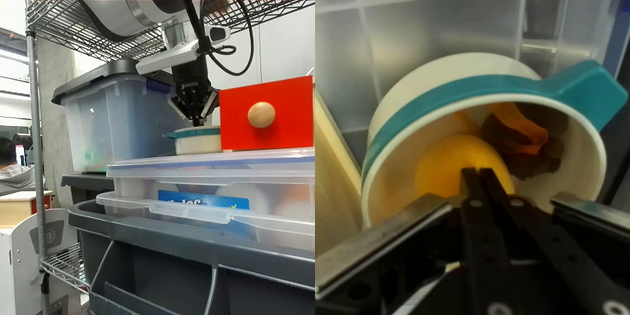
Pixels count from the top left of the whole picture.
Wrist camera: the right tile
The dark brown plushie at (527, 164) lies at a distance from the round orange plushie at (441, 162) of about 2 inches.
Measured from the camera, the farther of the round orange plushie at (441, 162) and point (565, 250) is the round orange plushie at (441, 162).
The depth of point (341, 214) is 7 inches.
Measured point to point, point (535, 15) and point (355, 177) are 6 inches apart.
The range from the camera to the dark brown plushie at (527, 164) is 8 inches.
